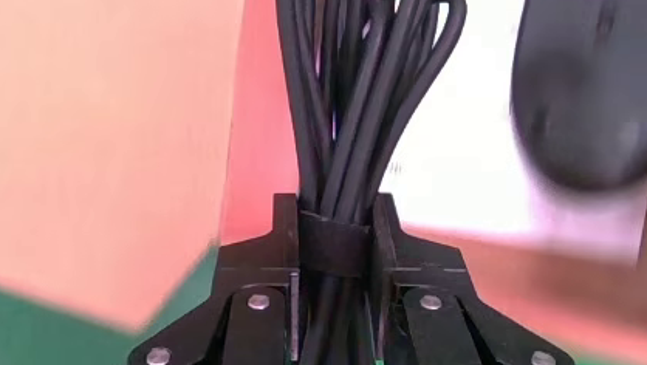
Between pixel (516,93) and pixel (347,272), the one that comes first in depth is pixel (347,272).
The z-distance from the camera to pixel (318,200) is 16.0 cm.
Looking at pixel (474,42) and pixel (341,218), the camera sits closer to pixel (341,218).
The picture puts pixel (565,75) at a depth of 23.4 cm.
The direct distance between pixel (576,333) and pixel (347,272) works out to 11.8 cm.
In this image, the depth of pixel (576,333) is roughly 23.5 cm.
